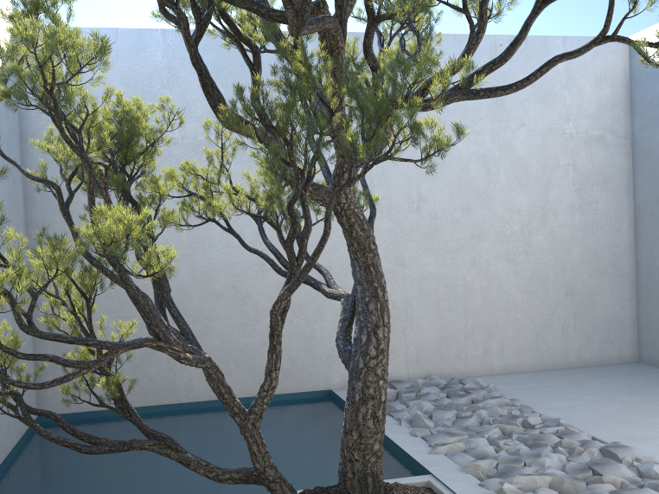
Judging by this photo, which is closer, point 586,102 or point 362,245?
point 362,245

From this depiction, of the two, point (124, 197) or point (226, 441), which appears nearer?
point (124, 197)

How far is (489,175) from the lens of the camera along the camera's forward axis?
20.3ft

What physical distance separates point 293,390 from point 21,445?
1.97 meters

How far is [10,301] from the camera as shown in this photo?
2.07 m

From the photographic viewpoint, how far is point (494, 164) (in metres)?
6.21

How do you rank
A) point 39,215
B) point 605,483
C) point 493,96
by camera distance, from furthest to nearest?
point 39,215, point 605,483, point 493,96

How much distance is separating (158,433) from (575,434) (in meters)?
2.34

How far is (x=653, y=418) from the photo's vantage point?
4.50 meters

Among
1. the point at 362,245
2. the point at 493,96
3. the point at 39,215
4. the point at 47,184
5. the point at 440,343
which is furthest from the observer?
the point at 440,343

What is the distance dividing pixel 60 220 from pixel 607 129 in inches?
174

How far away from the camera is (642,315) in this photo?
21.0ft

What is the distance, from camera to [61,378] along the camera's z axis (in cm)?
216

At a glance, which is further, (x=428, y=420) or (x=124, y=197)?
(x=428, y=420)

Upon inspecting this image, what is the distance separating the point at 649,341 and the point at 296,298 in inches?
118

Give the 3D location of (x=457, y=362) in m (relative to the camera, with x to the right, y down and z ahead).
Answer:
(1.03, 0.93, 6.13)

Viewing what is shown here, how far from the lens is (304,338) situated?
5873mm

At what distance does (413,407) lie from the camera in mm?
4939

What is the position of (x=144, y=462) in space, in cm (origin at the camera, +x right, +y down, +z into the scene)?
(-104, 121, 428)

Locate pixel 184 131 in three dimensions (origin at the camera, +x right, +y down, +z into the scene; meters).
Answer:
(-1.07, -0.85, 5.69)

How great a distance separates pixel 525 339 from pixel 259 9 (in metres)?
4.63

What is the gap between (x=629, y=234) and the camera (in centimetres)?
646

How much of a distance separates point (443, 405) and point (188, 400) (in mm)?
1899
